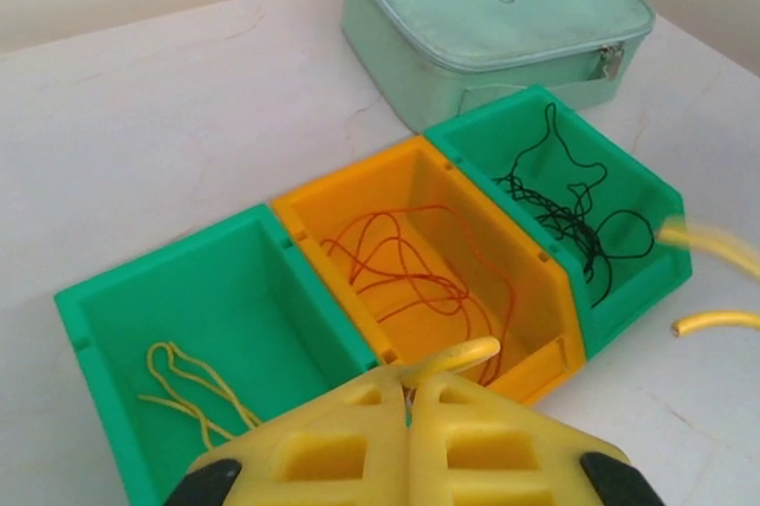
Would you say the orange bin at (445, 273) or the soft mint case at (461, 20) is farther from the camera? soft mint case
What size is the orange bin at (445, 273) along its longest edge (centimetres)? 18.1
